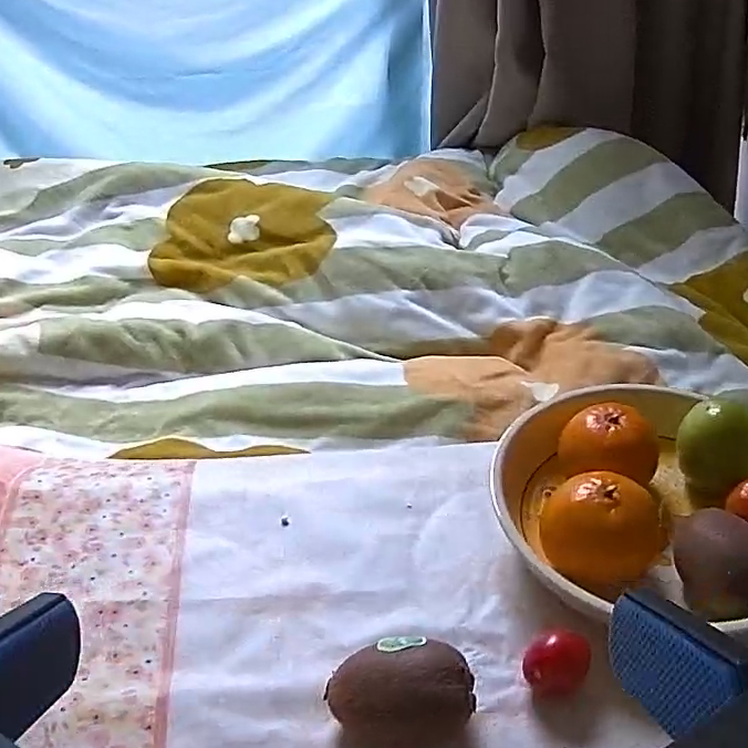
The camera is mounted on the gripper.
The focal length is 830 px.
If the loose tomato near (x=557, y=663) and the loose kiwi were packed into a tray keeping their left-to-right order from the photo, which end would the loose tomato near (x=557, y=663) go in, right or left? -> Right.
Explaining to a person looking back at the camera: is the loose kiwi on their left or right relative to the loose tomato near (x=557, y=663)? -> Right.
